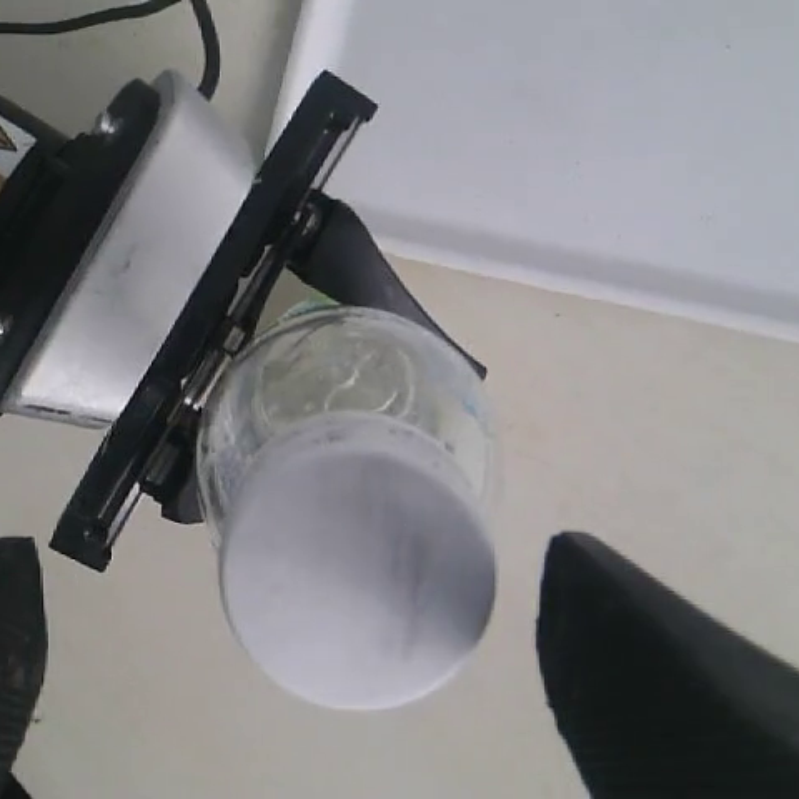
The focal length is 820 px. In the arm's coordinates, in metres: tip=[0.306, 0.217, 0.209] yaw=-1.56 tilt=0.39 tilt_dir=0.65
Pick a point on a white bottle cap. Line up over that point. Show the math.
White bottle cap: at (353, 585)
Where the gripper would land: (296, 597)
Offset right in the image ~ 0.011 m
Offset up in the image ~ 0.009 m
Image right, in the arm's axes = (cos(yaw), sin(yaw)) = (cos(-1.56), sin(-1.56)) = (0.011, -1.000)
Image up, in the arm's axes = (-sin(yaw), cos(yaw)) = (1.000, 0.011)
Move = offset right * image right + offset up * image up = 0.011 * (0.011, -1.000) + 0.009 * (1.000, 0.011) = (0.009, -0.011) m
Target = tip + move = (0.306, 0.217) + (0.009, -0.011) = (0.315, 0.206) m
Length of the move = sqrt(0.009**2 + (-0.011)**2) = 0.014 m
Lined up to begin with (within 0.02 m)? 0.014 < 0.02, so yes
